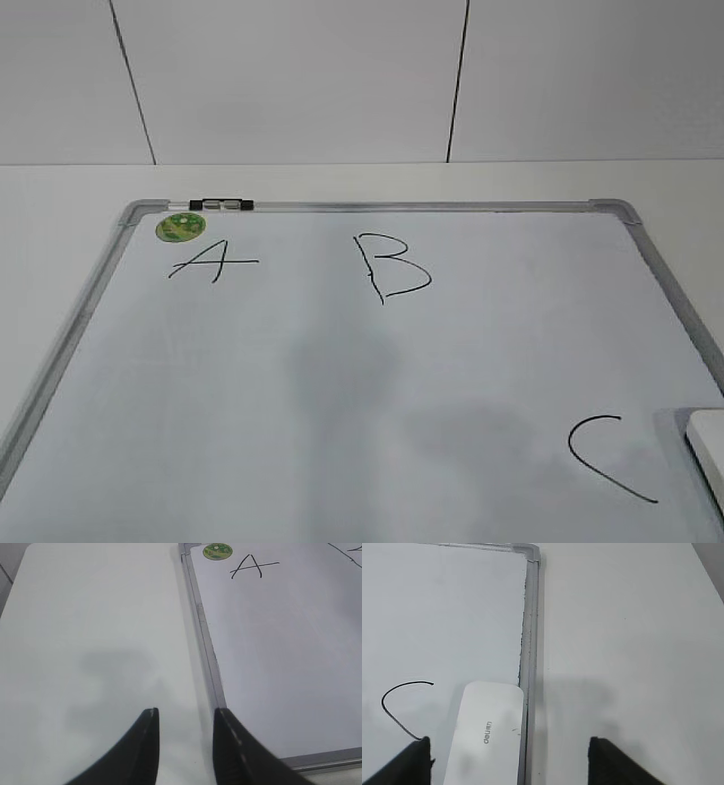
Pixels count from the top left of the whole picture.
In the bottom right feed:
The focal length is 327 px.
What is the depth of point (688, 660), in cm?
42.1
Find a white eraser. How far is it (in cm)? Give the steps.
Pixel: (484, 746)
Edge pixels: (451, 745), (520, 751)
Apparent span = √((520 − 451)² + (751 − 745)²) = 69 px
True span ≈ 6.0 cm
Distance from the camera = focal length × true span ÷ apparent span = 327 × 6.0 ÷ 69 = 28.4 cm
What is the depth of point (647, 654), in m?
0.423
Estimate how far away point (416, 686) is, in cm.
36.2
